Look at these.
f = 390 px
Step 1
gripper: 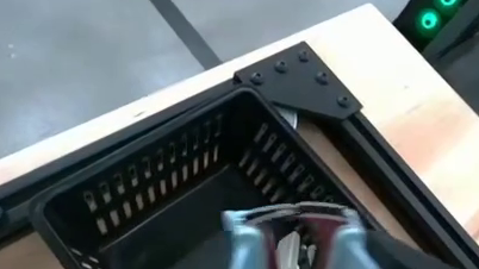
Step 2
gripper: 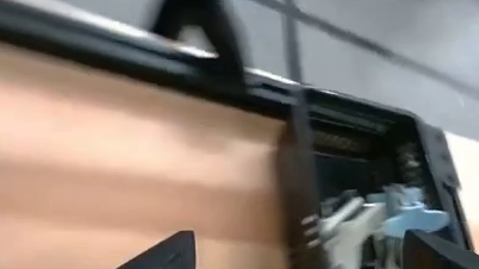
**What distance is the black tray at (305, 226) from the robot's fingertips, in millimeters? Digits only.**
112

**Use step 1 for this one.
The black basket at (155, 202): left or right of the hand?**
left

